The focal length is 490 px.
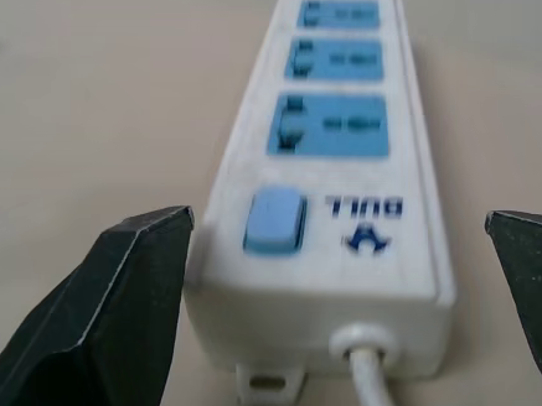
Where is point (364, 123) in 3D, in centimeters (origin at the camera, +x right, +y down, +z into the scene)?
(3.0, -2.6, 15.4)

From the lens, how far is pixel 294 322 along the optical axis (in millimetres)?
114

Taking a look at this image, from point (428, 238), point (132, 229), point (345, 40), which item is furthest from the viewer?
point (345, 40)

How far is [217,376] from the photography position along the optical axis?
13.2 cm

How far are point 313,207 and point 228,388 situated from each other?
5.2 cm

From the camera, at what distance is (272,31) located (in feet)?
0.660

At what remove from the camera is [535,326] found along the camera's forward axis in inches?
3.35

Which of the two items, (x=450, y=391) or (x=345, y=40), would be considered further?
(x=345, y=40)

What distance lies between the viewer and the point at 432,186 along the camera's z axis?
129mm

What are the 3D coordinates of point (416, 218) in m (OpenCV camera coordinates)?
(0.036, 0.004, 0.119)

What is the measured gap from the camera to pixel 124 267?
70 mm

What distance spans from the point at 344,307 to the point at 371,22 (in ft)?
0.467

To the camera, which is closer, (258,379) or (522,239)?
(522,239)

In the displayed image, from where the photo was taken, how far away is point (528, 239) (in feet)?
0.279

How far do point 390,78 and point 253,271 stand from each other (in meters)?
0.098

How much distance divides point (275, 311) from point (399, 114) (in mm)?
80

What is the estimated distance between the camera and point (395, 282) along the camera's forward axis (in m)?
0.106

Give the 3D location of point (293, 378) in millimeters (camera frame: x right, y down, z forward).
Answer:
(6, 44, 126)

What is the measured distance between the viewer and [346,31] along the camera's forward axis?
200 mm

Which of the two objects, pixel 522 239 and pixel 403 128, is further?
pixel 403 128

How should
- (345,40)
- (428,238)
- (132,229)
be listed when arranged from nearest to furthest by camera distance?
1. (132,229)
2. (428,238)
3. (345,40)

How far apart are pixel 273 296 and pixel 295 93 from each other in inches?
3.25

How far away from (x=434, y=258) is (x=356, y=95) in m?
0.072
